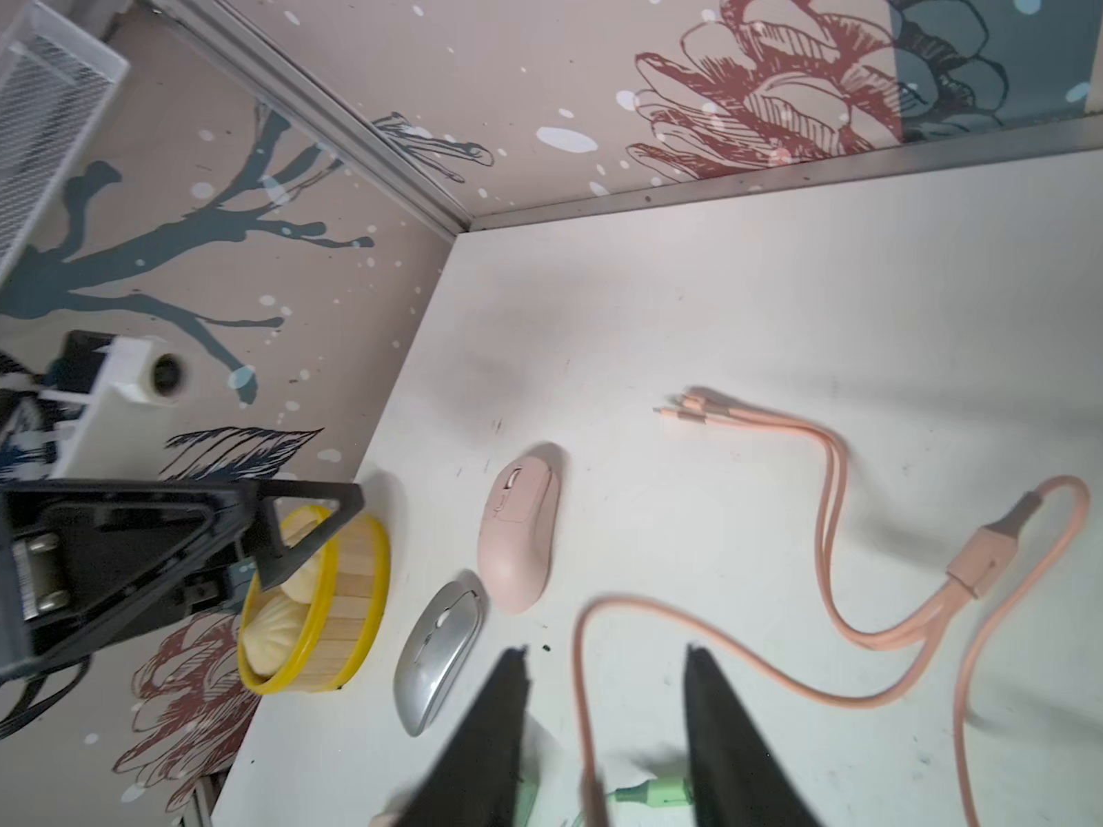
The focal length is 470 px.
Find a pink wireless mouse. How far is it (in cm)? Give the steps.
Pixel: (523, 495)
Opposite edges: (480, 529), (551, 539)
Size in pixels = sqrt((551 - 480)^2 + (539 - 529)^2) = 72 px
Real size ≈ 5.3 cm
Depth = focal length * real size / size in pixels = 470 * 5.3 / 72 = 34.6 cm
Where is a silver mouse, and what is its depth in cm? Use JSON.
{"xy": [440, 639], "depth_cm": 36.5}
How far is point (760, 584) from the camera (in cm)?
25.9
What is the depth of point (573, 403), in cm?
39.3
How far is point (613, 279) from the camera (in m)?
0.41
